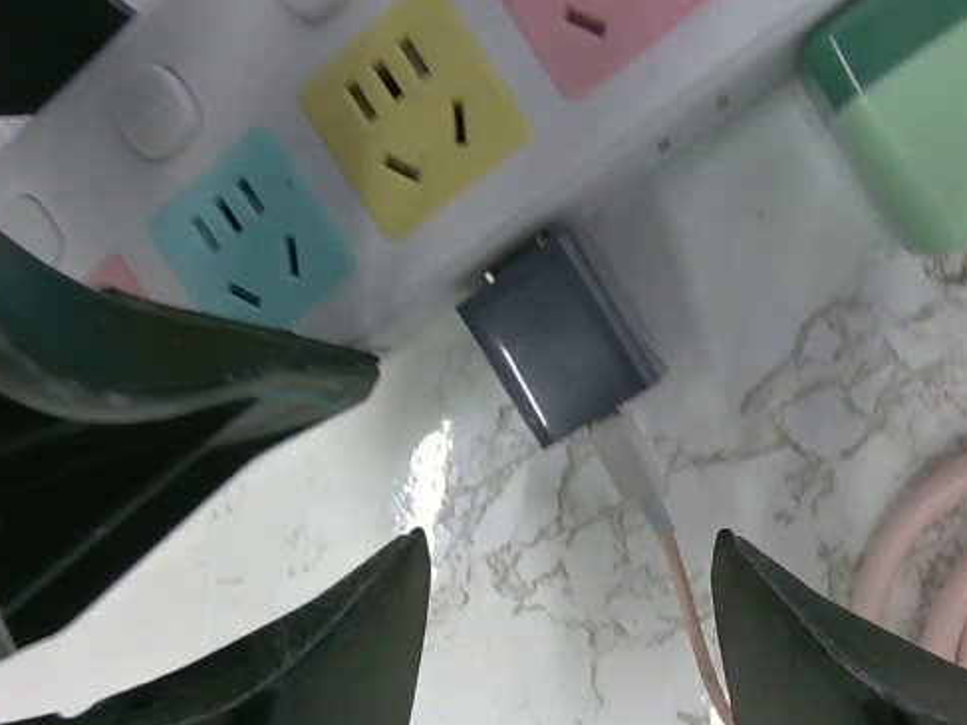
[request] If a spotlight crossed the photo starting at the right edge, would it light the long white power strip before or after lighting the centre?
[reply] after
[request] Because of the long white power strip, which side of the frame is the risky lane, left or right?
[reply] left
